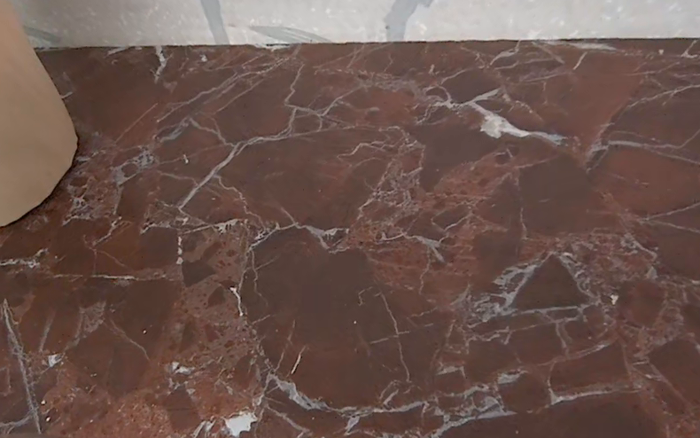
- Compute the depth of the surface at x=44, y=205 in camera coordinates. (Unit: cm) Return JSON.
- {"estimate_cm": 56.9}
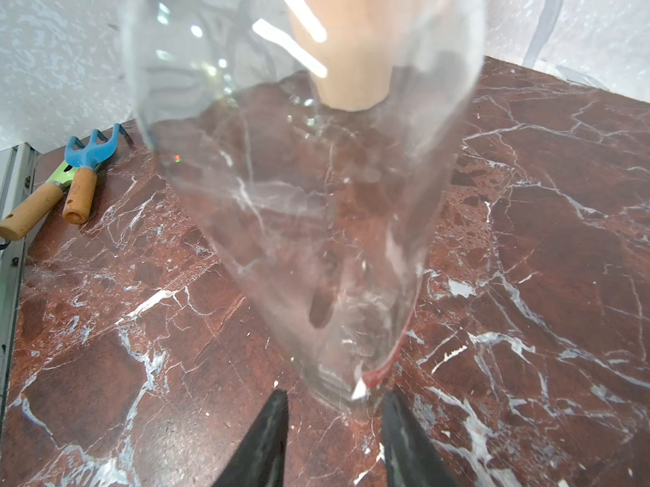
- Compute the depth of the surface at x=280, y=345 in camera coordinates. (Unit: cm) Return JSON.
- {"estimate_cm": 21.5}
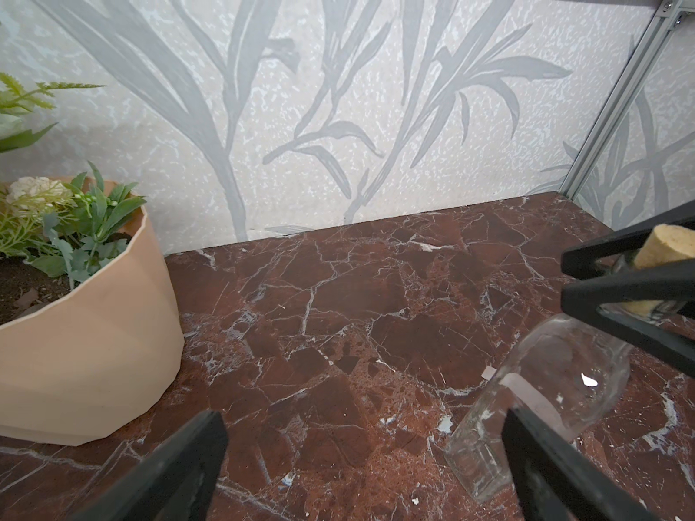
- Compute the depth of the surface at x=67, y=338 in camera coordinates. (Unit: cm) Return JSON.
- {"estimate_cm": 21.4}
